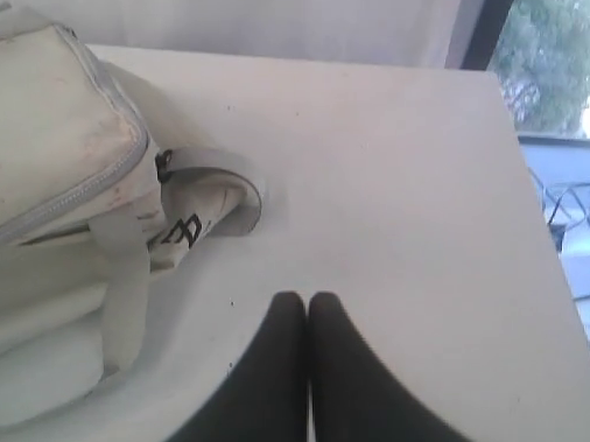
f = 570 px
Determine whether the point at (72, 392) or the point at (478, 231) is closer to the camera.
(A) the point at (478, 231)
(B) the point at (72, 392)
B
distance the point at (77, 359) and the point at (528, 247)
(A) 448 mm
(B) 929 mm
(C) 645 mm
A
The bag located at (14, 141) is how far from the camera?
(A) 460 mm
(B) 954 mm
(C) 222 mm
(D) 1978 mm
A
Please tell me the depth of the point at (190, 363) as seen from the camera.
(A) 810 mm
(B) 493 mm
(C) 300 mm
(D) 1329 mm
B
